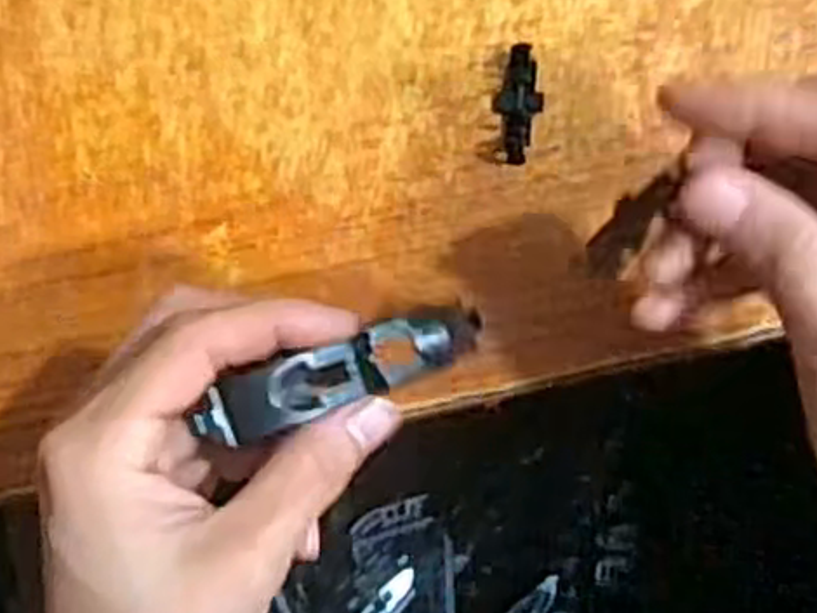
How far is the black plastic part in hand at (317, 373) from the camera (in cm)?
30.0
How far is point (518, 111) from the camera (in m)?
0.353
